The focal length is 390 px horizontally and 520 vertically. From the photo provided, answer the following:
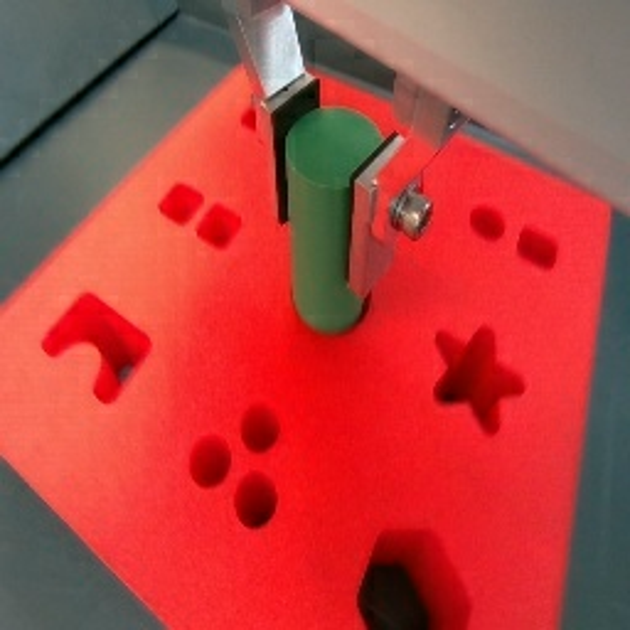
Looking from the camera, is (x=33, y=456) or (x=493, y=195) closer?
(x=33, y=456)

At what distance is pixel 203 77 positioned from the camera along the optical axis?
1.059 ft

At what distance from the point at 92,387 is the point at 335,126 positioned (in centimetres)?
11.9

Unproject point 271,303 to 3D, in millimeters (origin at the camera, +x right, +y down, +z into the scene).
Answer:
(-16, -4, 169)

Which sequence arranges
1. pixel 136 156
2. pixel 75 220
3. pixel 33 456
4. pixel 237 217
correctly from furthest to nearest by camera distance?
1. pixel 136 156
2. pixel 75 220
3. pixel 237 217
4. pixel 33 456

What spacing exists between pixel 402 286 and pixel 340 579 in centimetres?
9.6

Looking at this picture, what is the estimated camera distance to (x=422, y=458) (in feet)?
0.459

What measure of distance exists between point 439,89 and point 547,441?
4.68 inches

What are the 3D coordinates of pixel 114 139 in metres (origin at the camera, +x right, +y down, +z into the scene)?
(-0.145, -0.099, 0.286)

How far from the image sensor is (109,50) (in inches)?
12.59

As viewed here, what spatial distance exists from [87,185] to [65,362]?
0.148 m

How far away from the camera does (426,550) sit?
13.7 centimetres

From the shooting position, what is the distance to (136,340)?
17.4 cm

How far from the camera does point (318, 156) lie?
0.122m

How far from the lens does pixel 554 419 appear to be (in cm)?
14.7

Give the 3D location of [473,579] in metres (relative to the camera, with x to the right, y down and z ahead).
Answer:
(0.053, 0.064, 0.123)

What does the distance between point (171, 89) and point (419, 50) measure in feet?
0.973

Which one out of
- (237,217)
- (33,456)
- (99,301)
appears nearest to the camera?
(33,456)

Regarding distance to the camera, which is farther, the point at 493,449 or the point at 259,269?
the point at 259,269

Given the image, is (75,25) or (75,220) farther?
(75,25)

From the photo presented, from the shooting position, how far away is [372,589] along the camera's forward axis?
0.518 ft

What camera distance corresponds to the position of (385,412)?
14.8 centimetres

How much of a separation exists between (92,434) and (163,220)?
0.084 metres
